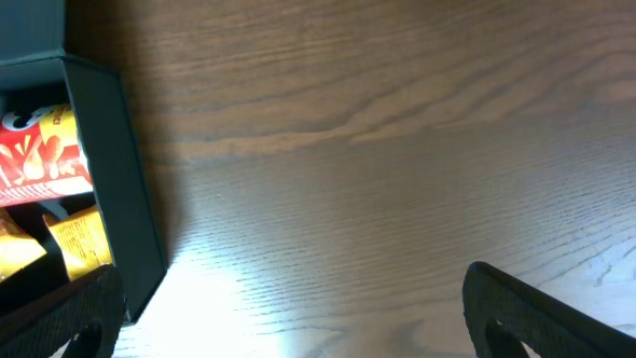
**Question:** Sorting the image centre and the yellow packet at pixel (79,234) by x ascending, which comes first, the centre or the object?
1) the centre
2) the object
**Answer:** 2

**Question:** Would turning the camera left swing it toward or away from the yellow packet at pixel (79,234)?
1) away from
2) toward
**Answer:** 2

